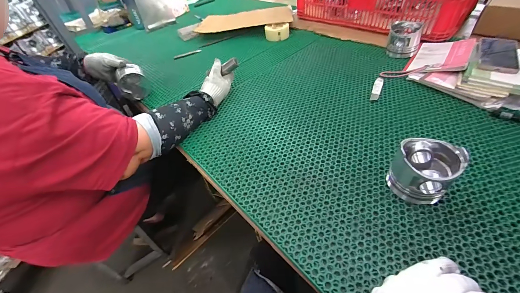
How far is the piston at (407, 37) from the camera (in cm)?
73.1
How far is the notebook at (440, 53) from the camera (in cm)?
66.9
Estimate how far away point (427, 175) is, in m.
0.36
